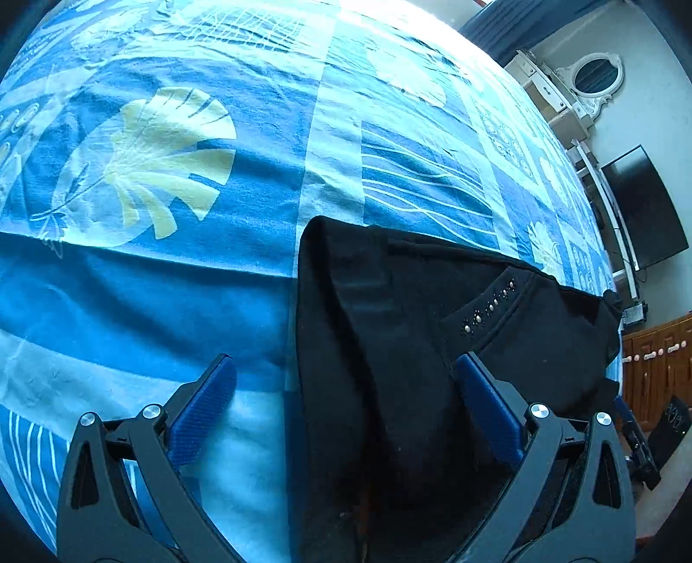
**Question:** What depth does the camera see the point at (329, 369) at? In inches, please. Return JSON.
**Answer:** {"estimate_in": 4.1}

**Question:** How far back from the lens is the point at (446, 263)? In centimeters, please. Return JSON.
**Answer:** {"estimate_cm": 17.1}

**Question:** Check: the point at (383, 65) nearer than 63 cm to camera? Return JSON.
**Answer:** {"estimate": true}

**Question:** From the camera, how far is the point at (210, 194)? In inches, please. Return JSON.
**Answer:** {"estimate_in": 5.0}

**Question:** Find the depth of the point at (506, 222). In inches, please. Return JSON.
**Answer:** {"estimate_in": 9.7}

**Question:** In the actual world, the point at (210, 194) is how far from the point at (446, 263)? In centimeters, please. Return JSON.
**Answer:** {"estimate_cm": 15.2}

